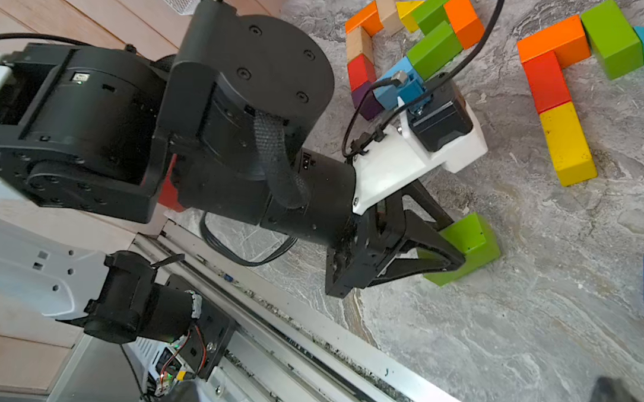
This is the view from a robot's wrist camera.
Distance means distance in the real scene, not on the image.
A straight line from point (90,329) to point (581,339) would be 48.8 centimeters long.
The estimated depth of point (538,139) from the camera is 34.2 centimeters.
Going straight from point (538,139) to point (239,104) covers 28.4 centimeters.
Looking through the camera, point (581,339) is about 26.2 centimeters away.
Of the two, point (595,170) and point (239,104), the one nearest the camera is point (239,104).
